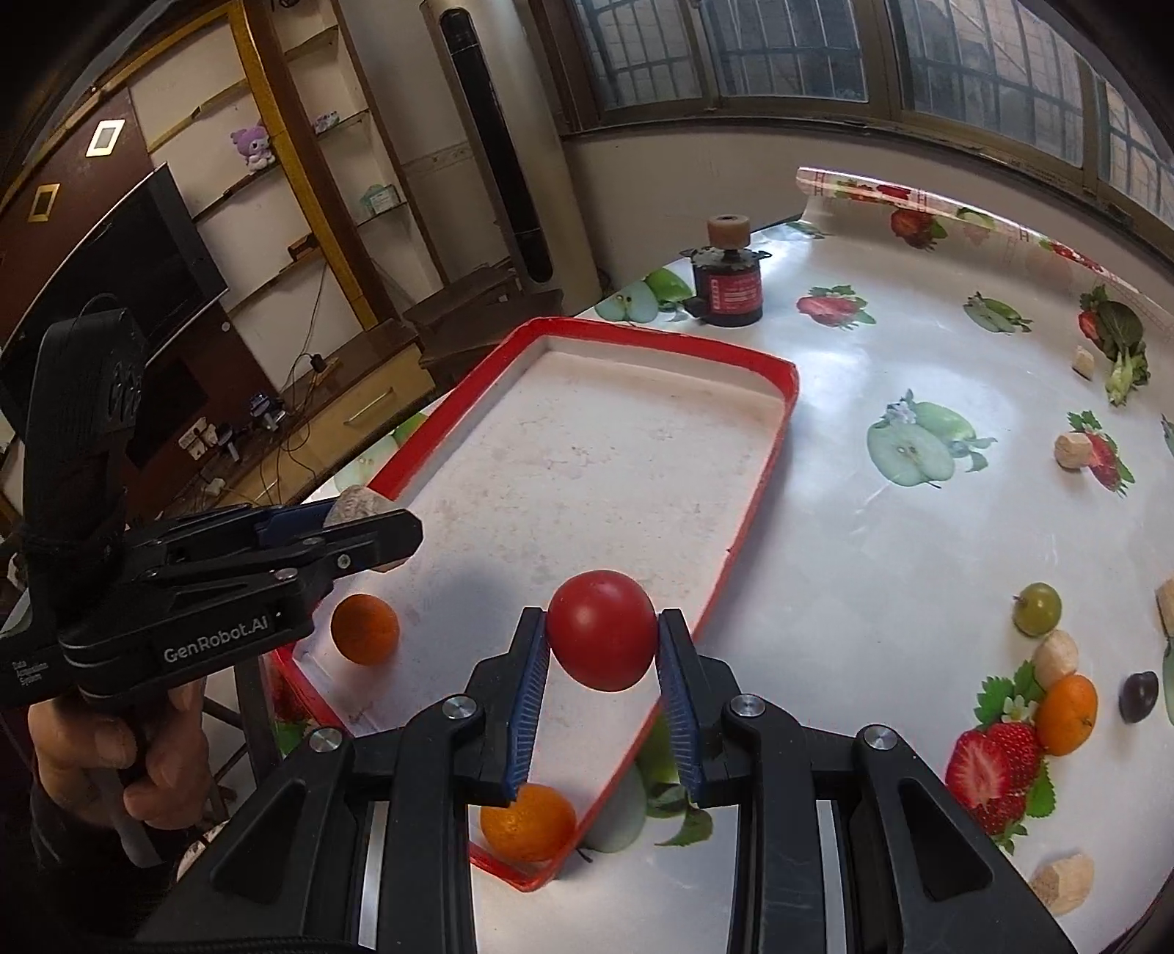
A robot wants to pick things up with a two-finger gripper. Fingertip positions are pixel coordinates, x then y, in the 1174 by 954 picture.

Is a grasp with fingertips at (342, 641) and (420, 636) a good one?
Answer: Yes

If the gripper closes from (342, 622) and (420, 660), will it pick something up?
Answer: Yes

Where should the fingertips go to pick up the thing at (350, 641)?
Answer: [[353, 684], [406, 594]]

